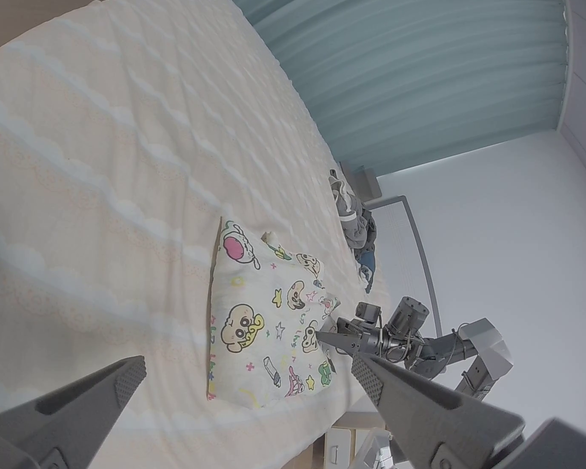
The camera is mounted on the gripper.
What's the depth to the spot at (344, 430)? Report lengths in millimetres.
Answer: Around 1098 millimeters
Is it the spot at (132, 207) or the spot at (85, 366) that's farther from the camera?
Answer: The spot at (132, 207)
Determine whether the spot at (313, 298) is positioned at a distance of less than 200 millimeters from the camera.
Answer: Nope
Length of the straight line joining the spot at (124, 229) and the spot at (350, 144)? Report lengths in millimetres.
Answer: Around 1990 millimeters
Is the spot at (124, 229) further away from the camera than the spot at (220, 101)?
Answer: Nope
